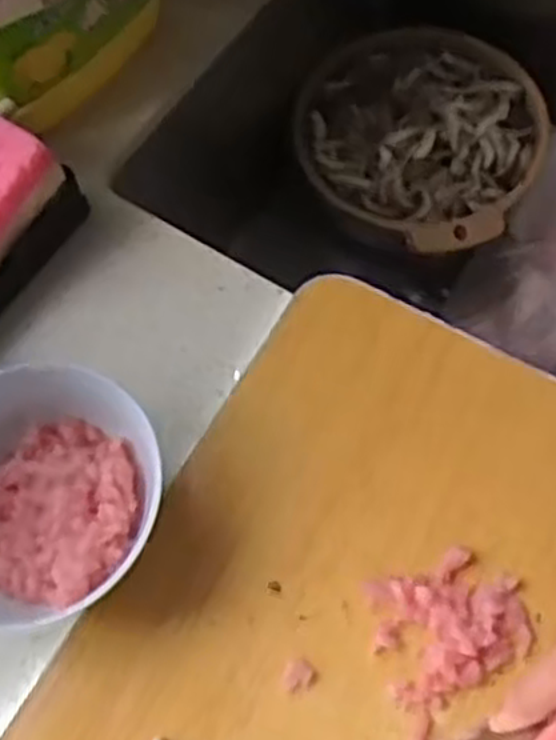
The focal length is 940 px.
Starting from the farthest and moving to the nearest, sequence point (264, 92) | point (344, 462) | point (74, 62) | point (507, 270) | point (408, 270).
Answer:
1. point (264, 92)
2. point (408, 270)
3. point (507, 270)
4. point (74, 62)
5. point (344, 462)

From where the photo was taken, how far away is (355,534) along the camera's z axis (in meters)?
0.489

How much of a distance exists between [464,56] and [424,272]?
19.4cm

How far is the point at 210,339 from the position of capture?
0.547 metres

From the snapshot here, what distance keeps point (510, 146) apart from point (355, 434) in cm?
35.1

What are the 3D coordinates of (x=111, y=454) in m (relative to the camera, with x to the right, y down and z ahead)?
(-0.084, 0.041, 0.483)

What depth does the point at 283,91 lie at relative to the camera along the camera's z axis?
37.17 inches

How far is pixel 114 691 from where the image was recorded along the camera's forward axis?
46.3 centimetres

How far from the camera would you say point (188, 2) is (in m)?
0.662

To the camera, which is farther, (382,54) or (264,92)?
(264,92)

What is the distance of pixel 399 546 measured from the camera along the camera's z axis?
18.99 inches

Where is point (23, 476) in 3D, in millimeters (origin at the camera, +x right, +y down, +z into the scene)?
(-127, 52, 483)

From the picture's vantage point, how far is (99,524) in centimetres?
46.4

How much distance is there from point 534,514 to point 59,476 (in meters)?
0.238

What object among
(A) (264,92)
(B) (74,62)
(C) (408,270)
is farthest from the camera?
(A) (264,92)

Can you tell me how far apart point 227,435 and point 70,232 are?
0.527 ft

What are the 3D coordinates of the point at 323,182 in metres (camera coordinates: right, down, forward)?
(0.037, -0.152, 0.746)

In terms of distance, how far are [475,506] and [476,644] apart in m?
0.069

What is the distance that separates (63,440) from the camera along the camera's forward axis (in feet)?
1.620

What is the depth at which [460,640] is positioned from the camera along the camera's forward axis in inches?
17.70

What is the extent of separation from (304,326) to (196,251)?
3.33 inches
